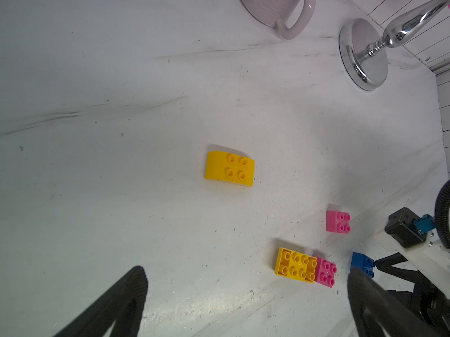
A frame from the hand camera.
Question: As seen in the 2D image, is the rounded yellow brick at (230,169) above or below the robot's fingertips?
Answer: Above.

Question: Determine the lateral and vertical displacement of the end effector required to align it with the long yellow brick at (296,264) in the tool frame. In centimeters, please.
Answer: right by 6.4, down by 13.3

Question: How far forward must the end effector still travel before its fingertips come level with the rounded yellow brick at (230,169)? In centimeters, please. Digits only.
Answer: 13.7

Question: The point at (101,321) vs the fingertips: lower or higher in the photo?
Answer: Lower.

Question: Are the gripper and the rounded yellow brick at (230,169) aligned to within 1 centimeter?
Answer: No.

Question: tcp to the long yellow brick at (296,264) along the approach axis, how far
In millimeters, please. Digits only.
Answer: 110

